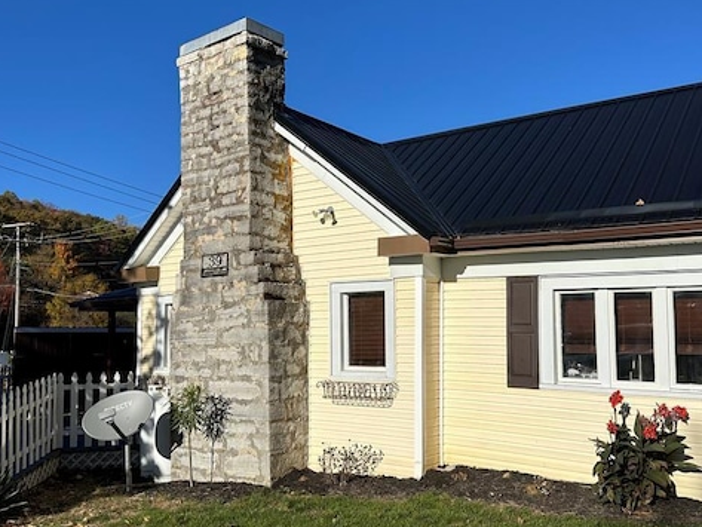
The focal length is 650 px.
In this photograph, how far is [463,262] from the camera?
28.8 feet

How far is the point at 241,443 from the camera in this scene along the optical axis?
8673mm

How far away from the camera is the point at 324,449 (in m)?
9.07

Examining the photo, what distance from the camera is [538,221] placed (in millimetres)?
8256

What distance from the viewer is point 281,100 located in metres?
9.80

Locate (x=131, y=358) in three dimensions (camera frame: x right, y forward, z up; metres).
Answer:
(-5.94, 17.85, -2.58)

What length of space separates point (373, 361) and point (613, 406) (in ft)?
10.8

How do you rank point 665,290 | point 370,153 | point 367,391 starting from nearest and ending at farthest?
point 665,290, point 367,391, point 370,153

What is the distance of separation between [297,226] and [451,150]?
3613 mm

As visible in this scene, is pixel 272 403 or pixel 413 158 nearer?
pixel 272 403

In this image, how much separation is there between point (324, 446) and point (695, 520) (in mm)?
4783

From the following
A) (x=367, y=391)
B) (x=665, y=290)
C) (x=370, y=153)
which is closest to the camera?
(x=665, y=290)

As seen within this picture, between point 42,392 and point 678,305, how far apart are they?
849 centimetres

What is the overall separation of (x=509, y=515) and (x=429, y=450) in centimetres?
205

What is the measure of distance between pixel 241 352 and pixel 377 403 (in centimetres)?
196

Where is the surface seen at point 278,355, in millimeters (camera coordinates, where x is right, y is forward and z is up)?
(-976, 8774, -1241)

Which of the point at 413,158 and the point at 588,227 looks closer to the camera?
the point at 588,227

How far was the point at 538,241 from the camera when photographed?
308 inches

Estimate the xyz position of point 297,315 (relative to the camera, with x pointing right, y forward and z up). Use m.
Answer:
(-0.75, 9.25, -0.74)

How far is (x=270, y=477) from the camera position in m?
8.44

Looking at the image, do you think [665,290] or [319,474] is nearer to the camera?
[665,290]

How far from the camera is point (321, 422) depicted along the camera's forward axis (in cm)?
918

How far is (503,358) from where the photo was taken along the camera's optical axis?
27.3 ft
